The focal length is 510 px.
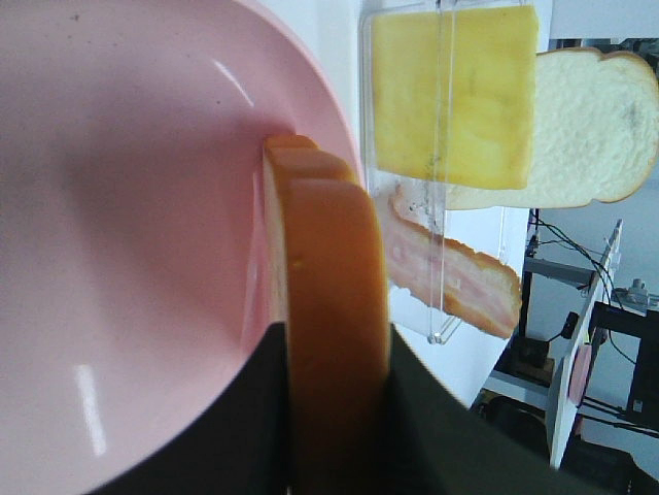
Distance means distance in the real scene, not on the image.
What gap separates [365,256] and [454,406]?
30 mm

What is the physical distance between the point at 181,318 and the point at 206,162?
0.059m

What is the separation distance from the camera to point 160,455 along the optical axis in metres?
0.068

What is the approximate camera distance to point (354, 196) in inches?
3.97

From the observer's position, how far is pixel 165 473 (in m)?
0.063

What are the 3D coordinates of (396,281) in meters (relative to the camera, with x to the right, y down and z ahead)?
(0.041, 0.033, 0.303)

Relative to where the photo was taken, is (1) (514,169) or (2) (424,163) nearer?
(1) (514,169)

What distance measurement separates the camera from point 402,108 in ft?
0.855

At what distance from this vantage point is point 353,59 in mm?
261

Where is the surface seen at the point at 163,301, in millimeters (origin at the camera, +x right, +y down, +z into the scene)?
(-59, 27, 182)

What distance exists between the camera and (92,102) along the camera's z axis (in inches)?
5.70

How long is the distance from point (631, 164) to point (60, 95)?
324 mm

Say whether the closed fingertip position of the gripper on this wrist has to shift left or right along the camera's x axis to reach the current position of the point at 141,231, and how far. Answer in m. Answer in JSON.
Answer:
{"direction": "left", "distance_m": 0.062}

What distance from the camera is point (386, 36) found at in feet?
0.835

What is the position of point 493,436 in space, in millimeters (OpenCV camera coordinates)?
(24, 30, 73)

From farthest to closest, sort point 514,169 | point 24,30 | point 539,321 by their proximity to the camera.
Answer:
point 539,321 → point 514,169 → point 24,30

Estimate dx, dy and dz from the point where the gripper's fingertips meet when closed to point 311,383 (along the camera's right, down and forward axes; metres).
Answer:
(-0.003, -0.004, -0.032)

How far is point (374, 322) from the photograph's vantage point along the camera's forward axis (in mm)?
92

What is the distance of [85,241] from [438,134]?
16.8 cm

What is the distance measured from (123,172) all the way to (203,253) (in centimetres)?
4.6

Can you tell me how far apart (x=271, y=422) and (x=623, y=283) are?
286.0 cm

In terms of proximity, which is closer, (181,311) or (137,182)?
(137,182)

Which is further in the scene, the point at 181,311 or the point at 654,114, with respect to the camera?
the point at 654,114

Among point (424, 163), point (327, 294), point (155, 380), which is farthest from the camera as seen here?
point (424, 163)

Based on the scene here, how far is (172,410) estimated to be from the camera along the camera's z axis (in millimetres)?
192

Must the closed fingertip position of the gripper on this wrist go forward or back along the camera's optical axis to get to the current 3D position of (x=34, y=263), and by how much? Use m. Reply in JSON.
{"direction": "forward", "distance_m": 0.021}

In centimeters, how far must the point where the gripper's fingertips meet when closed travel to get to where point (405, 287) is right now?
18.5
